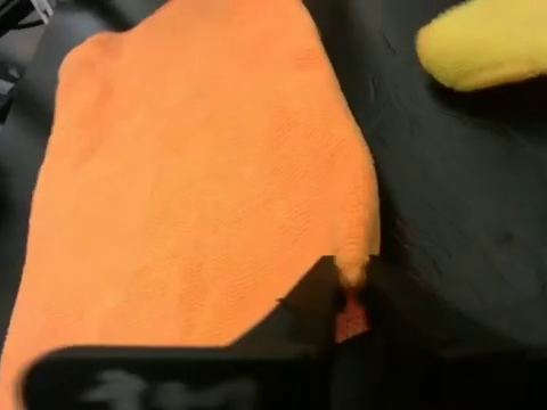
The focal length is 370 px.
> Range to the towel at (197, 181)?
17.6 centimetres or so.
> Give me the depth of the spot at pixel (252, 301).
Roughly 13.1 centimetres from the viewpoint.
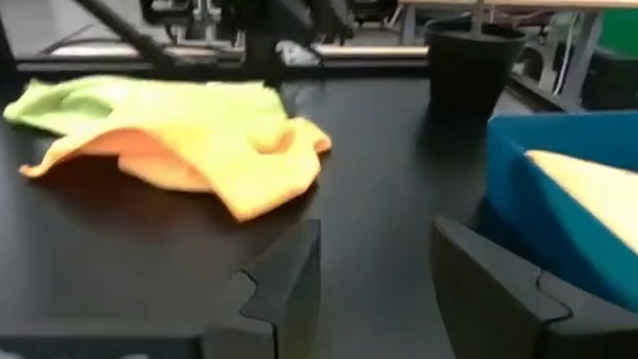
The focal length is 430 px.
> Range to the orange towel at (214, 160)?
33.7 centimetres or so.
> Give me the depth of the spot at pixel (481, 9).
Roughly 48.6 centimetres from the viewpoint.
